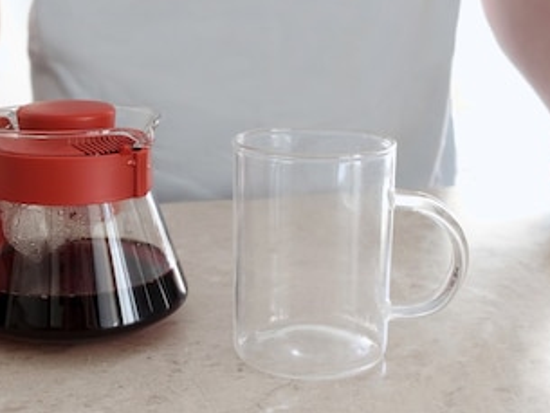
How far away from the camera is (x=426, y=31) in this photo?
1.19 meters

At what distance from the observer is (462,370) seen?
0.59 meters

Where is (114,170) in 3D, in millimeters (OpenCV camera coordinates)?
(-98, -22, 575)

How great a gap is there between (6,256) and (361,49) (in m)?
0.63

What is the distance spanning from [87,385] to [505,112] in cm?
338

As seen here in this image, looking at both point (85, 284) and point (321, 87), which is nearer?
point (85, 284)

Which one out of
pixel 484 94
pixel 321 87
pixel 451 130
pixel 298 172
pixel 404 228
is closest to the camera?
pixel 298 172

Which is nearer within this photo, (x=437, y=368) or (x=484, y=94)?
(x=437, y=368)

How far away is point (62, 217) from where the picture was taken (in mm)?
585

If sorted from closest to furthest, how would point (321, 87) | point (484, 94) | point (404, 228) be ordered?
point (404, 228) → point (321, 87) → point (484, 94)

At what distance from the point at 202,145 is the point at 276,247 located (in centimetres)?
48

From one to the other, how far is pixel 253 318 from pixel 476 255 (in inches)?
11.1

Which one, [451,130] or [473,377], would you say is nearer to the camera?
[473,377]

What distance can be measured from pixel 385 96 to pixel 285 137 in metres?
0.53

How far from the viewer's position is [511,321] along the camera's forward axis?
2.23 feet

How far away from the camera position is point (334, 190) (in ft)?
1.92

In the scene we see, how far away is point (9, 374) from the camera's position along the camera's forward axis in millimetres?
574

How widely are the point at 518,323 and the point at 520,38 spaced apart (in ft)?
2.14

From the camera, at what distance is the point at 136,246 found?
0.61 m

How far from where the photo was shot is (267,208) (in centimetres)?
60

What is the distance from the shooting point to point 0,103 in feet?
8.93

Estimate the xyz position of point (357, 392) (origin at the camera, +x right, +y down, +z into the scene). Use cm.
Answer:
(5, 11, 56)

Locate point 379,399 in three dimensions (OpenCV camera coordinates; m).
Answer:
(0.06, 0.11, 0.55)
